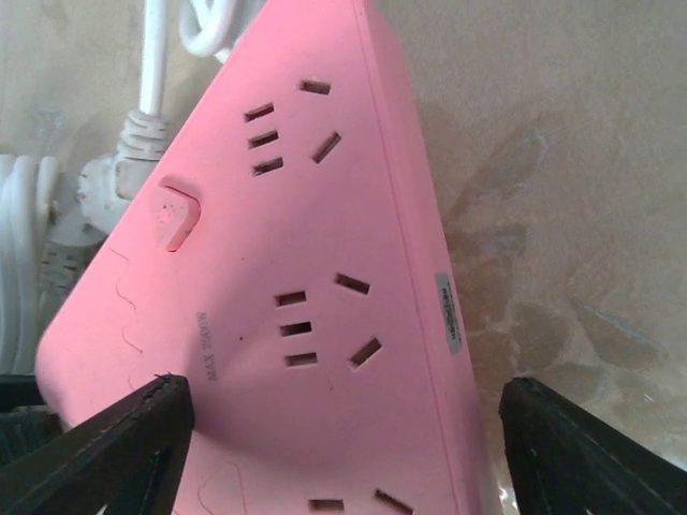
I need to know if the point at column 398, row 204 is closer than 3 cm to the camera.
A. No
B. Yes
A
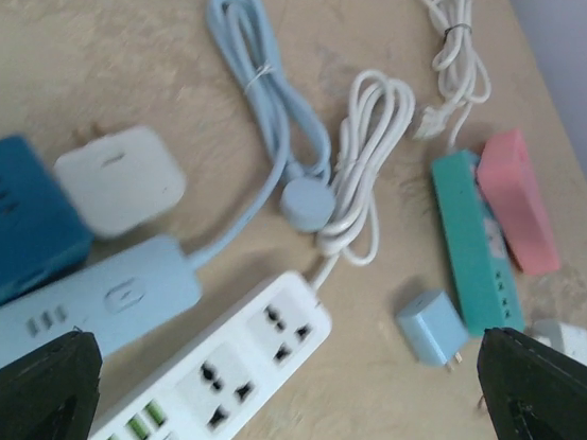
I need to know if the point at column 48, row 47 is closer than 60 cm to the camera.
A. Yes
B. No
A
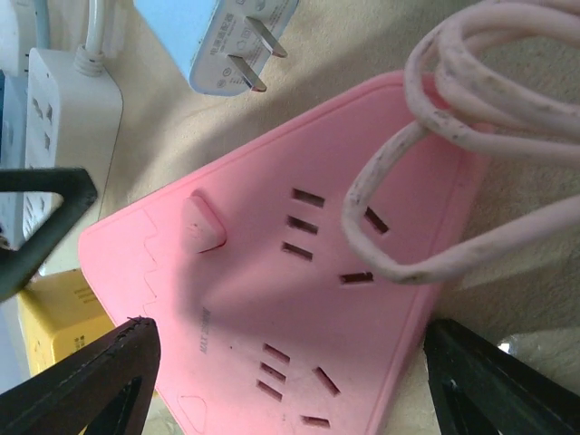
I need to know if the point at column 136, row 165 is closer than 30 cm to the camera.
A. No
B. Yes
B
